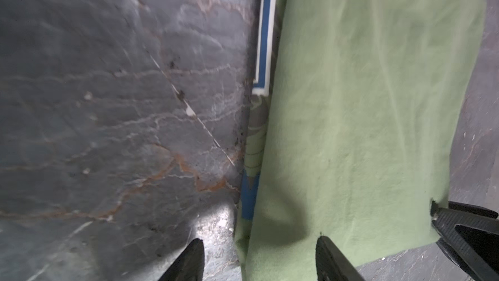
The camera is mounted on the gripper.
- how much sideways and how much vertical for the gripper to target the cloth at x=380, y=44
Give it in millimeters. No need to be exact.
- 73 millimetres right and 87 millimetres up to line up with the cloth at x=380, y=44.
- How far forward of the tool tip is the cloth at x=380, y=44, along the tool axis in millimeters? No need to be exact.
- 64 millimetres.
